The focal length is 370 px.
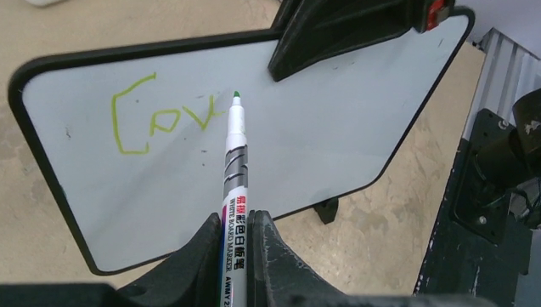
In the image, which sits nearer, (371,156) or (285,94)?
(285,94)

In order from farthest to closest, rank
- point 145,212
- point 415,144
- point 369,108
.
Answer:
point 415,144 → point 369,108 → point 145,212

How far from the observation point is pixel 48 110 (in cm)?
16.4

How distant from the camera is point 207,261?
0.09 metres

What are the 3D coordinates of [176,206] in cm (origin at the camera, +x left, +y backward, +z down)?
(6.9, -26.5, 3.9)

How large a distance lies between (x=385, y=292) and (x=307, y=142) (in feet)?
0.68

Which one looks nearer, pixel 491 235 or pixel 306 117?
pixel 306 117

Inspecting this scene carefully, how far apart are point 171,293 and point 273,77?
162mm

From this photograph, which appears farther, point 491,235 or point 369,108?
point 491,235

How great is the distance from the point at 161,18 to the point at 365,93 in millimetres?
304

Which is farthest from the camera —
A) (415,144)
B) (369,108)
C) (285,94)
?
(415,144)

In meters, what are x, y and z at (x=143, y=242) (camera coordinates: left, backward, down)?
(0.098, -0.279, 0.069)

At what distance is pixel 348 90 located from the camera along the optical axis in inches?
10.11

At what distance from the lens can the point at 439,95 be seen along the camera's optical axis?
54.3 cm

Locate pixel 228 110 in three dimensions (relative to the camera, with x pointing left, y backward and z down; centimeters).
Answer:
(2.5, -21.8, -2.6)

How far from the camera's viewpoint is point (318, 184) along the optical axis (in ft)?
1.11

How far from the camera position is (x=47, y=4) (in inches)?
16.31

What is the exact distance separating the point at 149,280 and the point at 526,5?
0.73 m

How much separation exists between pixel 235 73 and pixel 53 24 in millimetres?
324

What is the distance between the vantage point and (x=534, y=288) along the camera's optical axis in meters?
0.43

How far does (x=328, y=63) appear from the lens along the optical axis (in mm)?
227

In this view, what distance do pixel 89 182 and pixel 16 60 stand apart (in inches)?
10.14

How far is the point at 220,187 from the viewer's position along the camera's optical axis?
0.27m
